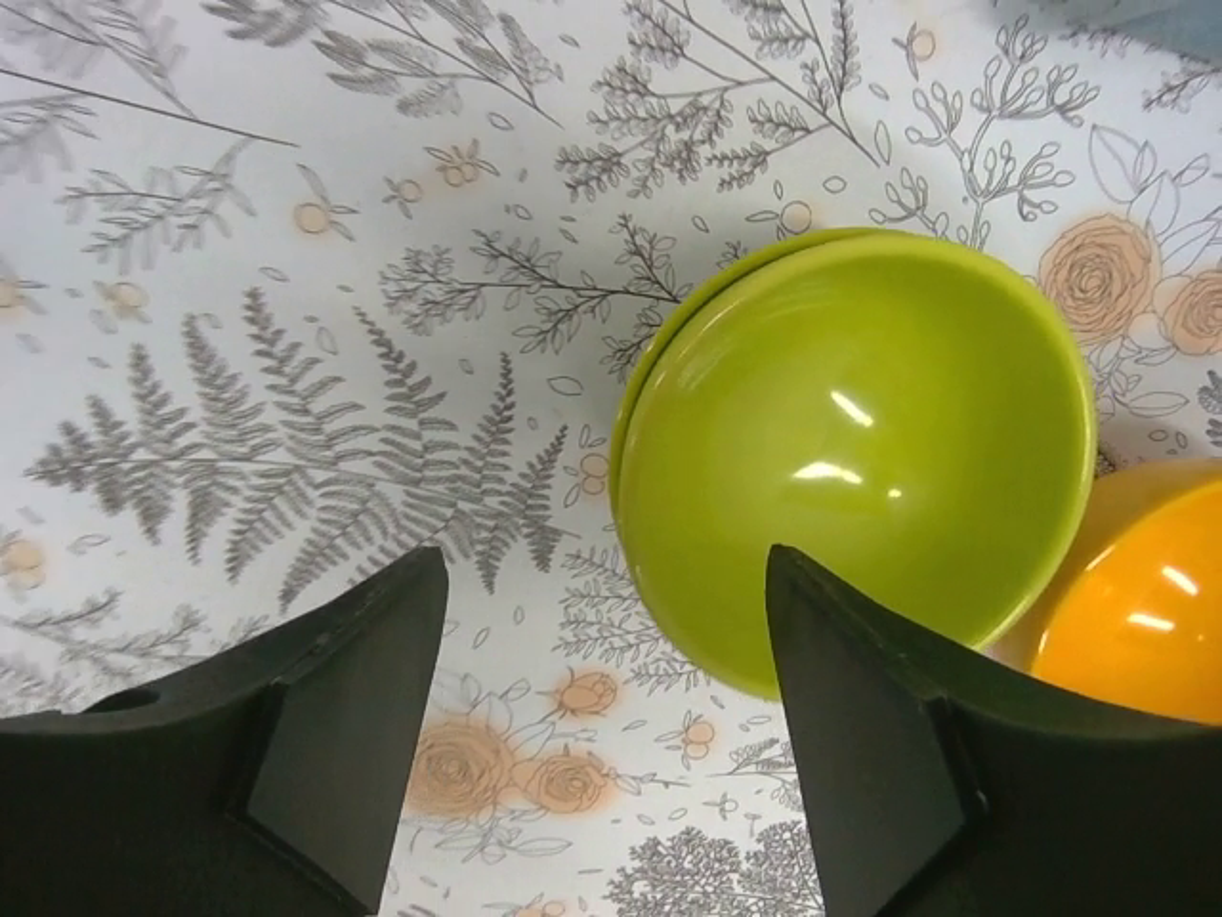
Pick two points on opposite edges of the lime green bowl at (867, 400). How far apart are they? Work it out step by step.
Actual size ≈ 10.9 cm
Edge pixels: (614, 508), (1091, 393)
Size in the image = √((1091 - 614)² + (508 - 393)²) = 491 px
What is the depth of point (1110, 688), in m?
0.246
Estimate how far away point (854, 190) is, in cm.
21.2
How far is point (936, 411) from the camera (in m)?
0.195
